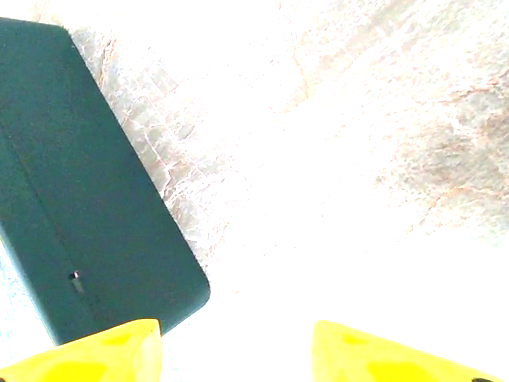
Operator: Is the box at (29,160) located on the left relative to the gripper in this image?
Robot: yep
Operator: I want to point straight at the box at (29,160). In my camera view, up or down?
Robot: up
